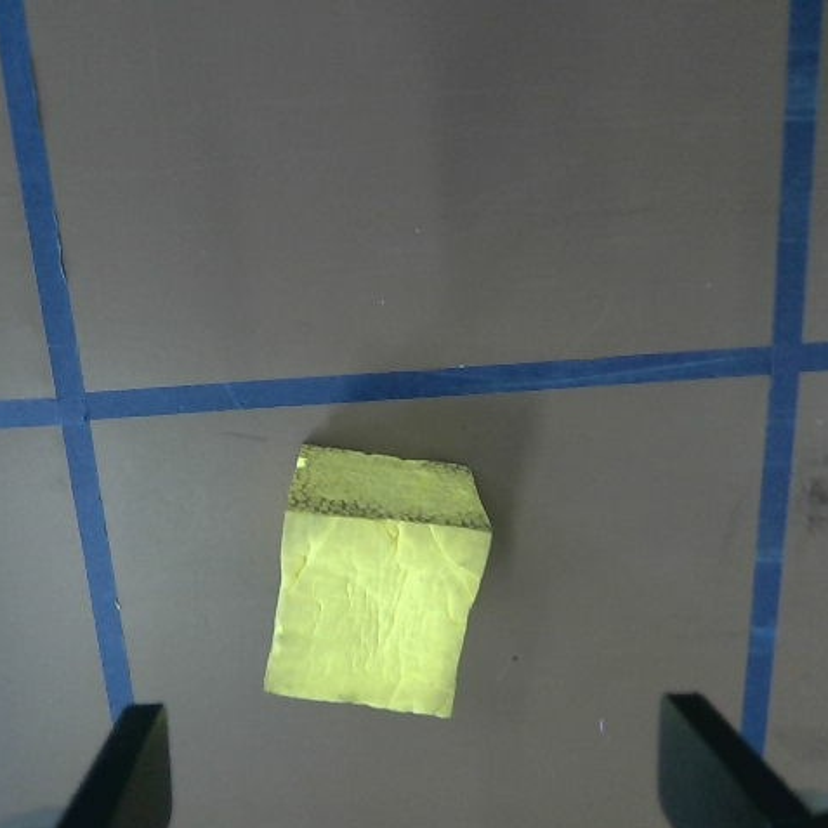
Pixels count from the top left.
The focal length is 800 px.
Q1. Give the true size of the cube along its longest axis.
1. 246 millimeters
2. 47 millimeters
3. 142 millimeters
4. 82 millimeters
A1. 4.

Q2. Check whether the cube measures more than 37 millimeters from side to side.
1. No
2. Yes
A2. 2.

